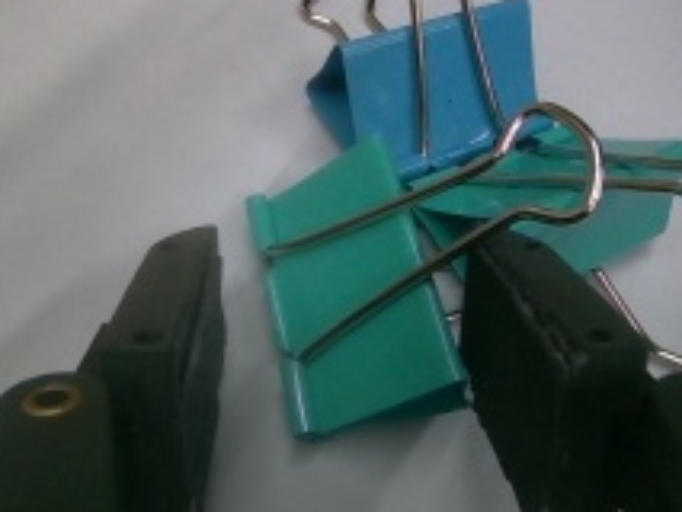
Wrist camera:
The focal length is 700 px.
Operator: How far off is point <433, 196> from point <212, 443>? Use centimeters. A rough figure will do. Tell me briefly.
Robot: Somewhere around 5cm.
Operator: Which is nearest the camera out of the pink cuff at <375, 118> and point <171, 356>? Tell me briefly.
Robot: I don't see a pink cuff.
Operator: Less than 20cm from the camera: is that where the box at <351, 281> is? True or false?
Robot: I don't see any box in this image.
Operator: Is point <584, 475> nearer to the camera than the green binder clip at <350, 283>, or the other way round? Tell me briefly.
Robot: Point <584, 475> is in front.
